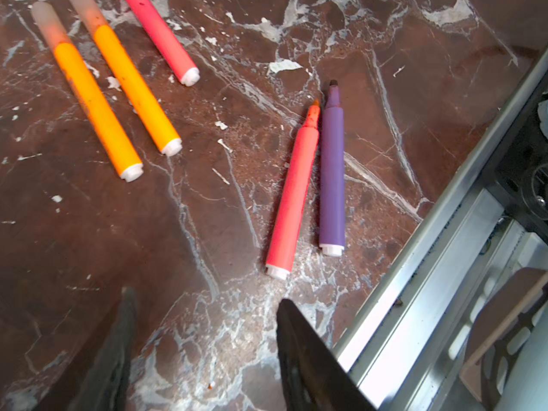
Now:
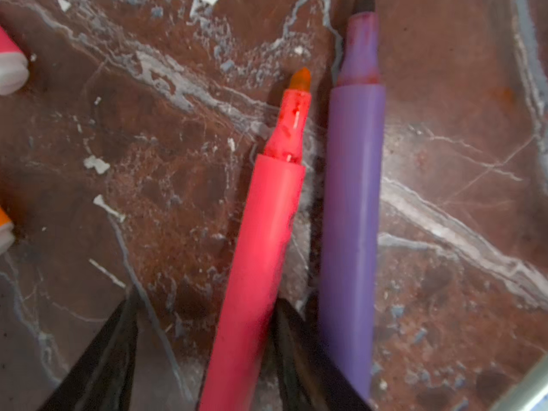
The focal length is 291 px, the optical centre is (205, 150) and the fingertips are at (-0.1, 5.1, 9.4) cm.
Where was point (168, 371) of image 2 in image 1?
[248, 230]
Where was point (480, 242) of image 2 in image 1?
[381, 183]
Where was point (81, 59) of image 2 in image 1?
[219, 81]
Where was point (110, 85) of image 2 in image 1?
[230, 93]
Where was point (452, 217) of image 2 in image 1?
[369, 171]
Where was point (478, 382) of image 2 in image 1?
[387, 246]
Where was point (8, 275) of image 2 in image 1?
[168, 171]
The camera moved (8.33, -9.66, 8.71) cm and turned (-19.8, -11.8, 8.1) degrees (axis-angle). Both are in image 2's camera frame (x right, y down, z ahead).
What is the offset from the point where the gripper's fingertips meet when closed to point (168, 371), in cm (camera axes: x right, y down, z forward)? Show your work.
In image 1: (248, 230)
Lens distortion: small
Without the rotation = (248, 230) rotated by (19.8, 11.8, -8.1) degrees = (314, 118)
Shift in y = 118 - 371 = -253 px
Pixels from centre = 118 - 150 = -32 px
Depth = (focal length * move down - pixels from centre * move ahead) / shift = (291 * (-9.66) - (-32) * 8.71) / (-253) = (-2811.06 - (-278.72)) / (-253) = -2532.34 / (-253) = 10.0 cm
Right of the camera: about -1.3 cm
Down from the camera: about 7.1 cm
Offset = (right, down, depth) - fingertips = (-1.3, 7.1, 10.0) - (-0.1, 5.1, 9.4) = (-1.2, 2.0, 0.6) cm
If I closed now, would that point be between the fingertips? no
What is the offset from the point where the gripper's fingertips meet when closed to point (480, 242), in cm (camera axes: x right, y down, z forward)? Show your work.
In image 1: (381, 183)
Lens distortion: small
Without the rotation = (381, 183) rotated by (19.8, 11.8, -8.1) degrees = (482, 42)
Shift in y = 42 - 242 = -200 px
Pixels from centre = 42 - 150 = -108 px
Depth = (focal length * move down - pixels from centre * move ahead) / shift = (291 * (-9.66) - (-108) * 8.71) / (-200) = (-2811.06 - (-940.68)) / (-200) = -1870.38 / (-200) = 9.4 cm
Right of the camera: about 8.9 cm
Down from the camera: about 2.7 cm
Offset = (right, down, depth) - fingertips = (8.9, 2.7, 9.4) - (-0.1, 5.1, 9.4) = (9.0, -2.4, 0.0) cm
If I closed now, would that point be between the fingertips? no
